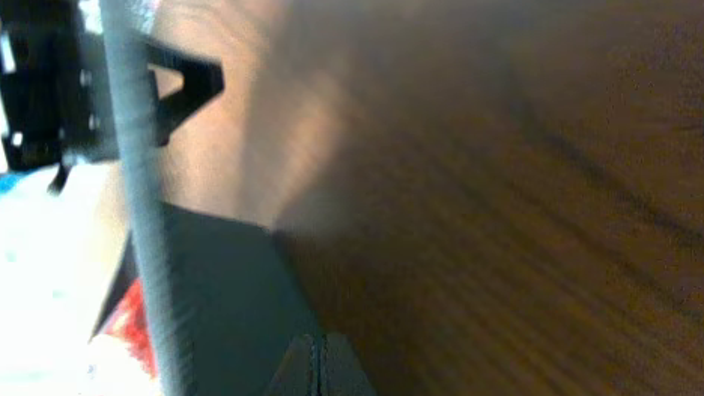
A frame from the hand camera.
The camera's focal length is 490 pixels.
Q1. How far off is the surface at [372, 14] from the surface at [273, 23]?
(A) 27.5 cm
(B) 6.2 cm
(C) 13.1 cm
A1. C

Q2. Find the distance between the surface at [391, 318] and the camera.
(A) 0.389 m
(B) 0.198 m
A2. B

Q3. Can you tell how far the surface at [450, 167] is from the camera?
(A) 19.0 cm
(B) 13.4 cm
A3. A

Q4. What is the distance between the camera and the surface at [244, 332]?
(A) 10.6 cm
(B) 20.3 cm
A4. B

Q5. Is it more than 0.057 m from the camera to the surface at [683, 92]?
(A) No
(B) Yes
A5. B

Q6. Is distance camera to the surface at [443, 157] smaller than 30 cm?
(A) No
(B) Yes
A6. B

